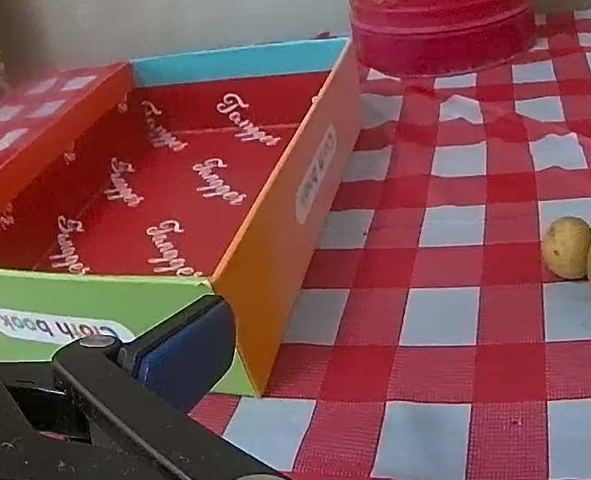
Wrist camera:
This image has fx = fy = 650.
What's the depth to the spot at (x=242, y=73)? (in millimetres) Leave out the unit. 420
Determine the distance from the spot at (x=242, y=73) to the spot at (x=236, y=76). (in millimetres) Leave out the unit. 5
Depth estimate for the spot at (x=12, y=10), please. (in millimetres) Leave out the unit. 709
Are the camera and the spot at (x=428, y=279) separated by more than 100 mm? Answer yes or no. yes
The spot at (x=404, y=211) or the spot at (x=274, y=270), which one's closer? spot at (x=274, y=270)
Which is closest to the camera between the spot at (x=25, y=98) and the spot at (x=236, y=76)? spot at (x=236, y=76)
